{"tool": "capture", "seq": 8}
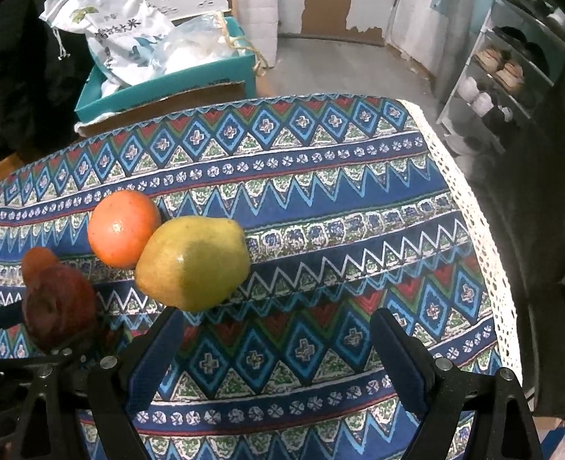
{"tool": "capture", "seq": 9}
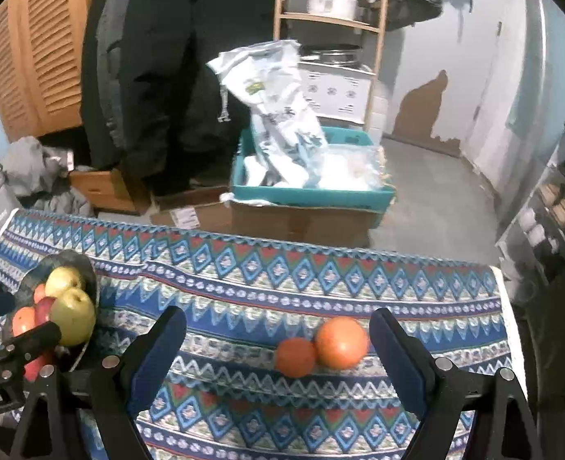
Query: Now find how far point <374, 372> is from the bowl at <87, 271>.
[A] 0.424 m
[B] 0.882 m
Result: A
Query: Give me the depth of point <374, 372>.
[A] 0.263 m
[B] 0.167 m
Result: A
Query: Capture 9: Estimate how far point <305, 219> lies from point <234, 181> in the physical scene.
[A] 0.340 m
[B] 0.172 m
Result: B
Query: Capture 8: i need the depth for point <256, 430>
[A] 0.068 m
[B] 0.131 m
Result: B
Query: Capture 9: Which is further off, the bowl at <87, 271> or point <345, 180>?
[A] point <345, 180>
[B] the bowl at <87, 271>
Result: A
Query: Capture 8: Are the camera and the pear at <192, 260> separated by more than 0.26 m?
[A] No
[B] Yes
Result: A
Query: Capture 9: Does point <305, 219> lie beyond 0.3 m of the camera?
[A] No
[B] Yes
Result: B
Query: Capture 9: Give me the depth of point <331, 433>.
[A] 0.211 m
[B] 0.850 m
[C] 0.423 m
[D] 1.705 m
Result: A
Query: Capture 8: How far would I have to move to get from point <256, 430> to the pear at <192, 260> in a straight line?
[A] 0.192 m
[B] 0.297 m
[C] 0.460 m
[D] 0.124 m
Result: D
